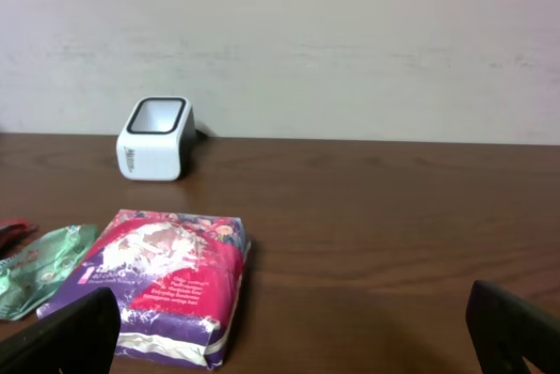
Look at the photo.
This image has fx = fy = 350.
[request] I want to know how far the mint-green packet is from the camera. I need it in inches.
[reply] 11.5
